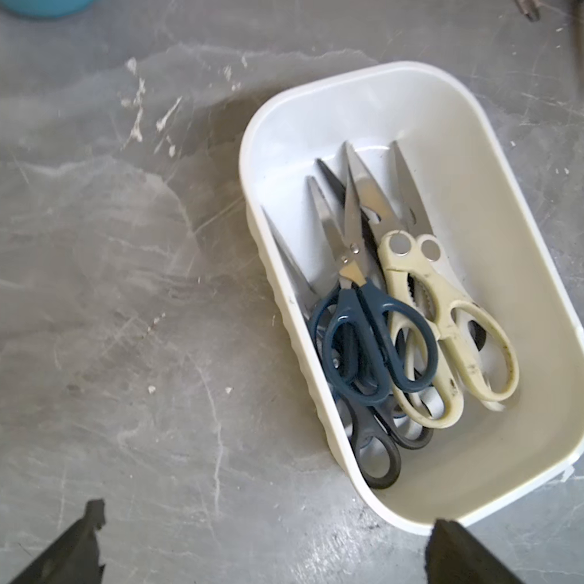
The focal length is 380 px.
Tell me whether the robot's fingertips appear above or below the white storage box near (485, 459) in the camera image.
Below
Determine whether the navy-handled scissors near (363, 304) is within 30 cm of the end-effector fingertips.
Yes
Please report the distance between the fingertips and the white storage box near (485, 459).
20.0 cm
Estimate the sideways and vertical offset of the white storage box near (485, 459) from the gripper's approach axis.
Right: 13.8 cm and down: 9.0 cm
